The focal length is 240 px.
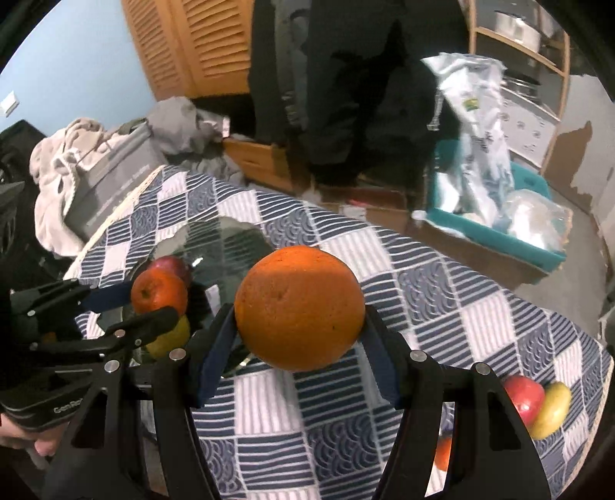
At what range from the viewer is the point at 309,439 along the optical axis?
0.180 m

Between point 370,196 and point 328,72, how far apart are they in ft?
1.357

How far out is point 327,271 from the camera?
0.099 m

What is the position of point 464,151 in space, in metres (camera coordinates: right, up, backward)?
(0.313, 0.182, -0.336)

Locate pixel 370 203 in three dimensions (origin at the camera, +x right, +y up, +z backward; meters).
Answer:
(0.218, 0.135, -0.680)

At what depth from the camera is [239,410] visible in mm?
207

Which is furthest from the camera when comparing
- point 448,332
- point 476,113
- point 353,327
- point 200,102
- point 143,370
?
point 200,102

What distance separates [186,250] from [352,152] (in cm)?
41.2

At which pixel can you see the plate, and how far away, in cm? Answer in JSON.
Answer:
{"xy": [235, 246], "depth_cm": 34.9}

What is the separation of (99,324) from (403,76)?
0.733m

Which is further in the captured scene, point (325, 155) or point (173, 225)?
point (325, 155)

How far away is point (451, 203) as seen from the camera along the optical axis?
399 mm

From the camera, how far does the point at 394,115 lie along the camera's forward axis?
0.435 m

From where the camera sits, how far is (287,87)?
0.447 m

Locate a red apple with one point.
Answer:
(525, 396)

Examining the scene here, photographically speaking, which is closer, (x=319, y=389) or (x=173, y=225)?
(x=319, y=389)

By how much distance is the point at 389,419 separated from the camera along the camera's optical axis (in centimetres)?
18.8

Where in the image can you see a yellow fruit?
(554, 410)

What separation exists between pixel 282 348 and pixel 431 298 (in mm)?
234

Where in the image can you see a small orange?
[444, 452]

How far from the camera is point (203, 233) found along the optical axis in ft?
1.233
